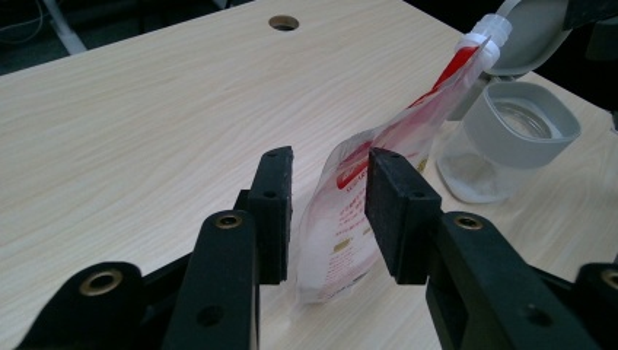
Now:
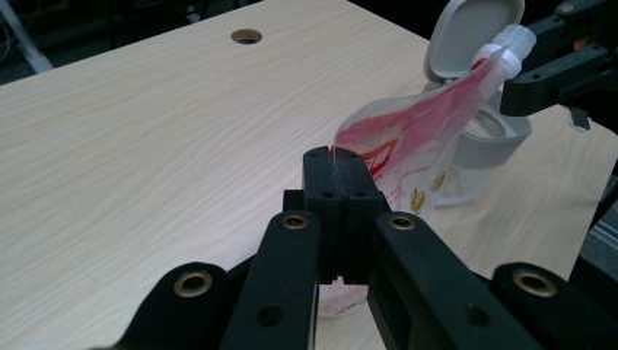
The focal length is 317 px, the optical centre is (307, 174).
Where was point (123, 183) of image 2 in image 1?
[168, 162]
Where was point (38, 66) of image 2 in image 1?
[69, 43]
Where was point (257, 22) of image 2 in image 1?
[294, 9]
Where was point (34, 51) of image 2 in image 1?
[65, 28]
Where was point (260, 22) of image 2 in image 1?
[297, 9]
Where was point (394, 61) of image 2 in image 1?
[431, 55]
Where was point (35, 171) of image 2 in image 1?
[87, 146]
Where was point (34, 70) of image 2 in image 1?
[64, 47]
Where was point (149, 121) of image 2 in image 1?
[191, 103]
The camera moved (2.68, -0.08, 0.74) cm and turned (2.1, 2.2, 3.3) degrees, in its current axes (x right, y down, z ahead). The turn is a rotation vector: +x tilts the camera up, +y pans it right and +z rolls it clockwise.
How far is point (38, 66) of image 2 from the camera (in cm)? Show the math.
In image 1: (69, 43)
Lens distortion: small
Corrected for the turn = (69, 43) rotated by (-2.1, -2.2, -3.3) degrees = (46, 67)
Shift in x = 46 - 38 = 8 px, too small to triangulate
Depth by eye ~ 132.7 cm
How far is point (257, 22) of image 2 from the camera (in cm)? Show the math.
In image 1: (294, 9)
Lens distortion: small
Corrected for the turn = (294, 9) rotated by (-2.1, -2.2, -3.3) degrees = (273, 24)
Shift in x = 273 - 257 = 16 px
Pixels from centre = 273 - 307 = -34 px
Depth = (focal length * move right - pixels from centre * move ahead) / shift = (317 * 2.68 - (-34) * 0.74) / 16 = (849.56 - (-25.16)) / 16 = 874.72 / 16 = 54.7 cm
